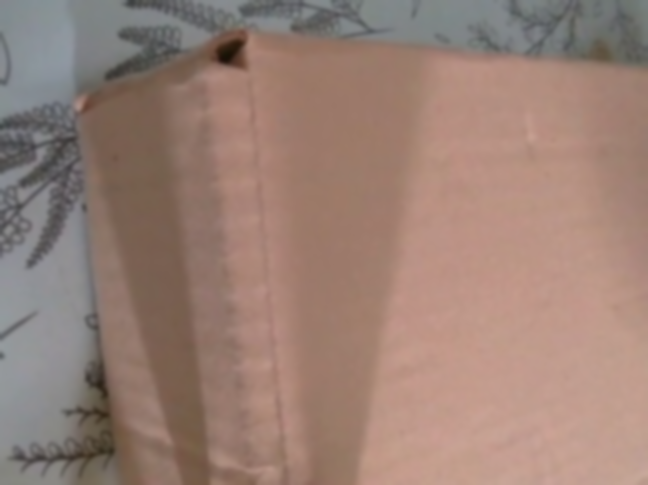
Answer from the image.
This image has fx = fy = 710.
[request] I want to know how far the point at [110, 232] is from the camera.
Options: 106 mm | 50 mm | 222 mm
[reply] 106 mm
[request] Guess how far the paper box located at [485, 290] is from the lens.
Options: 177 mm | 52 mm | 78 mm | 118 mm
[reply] 118 mm
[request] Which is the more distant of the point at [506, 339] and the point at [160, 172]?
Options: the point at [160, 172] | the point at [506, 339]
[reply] the point at [506, 339]
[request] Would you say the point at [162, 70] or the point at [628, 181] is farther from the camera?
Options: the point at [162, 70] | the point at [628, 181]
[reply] the point at [628, 181]
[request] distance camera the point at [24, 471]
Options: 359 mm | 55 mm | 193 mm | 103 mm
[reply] 103 mm
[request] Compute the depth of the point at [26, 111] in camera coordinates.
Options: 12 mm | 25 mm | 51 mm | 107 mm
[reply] 107 mm
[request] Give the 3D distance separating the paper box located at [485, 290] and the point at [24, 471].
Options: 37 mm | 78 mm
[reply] 78 mm
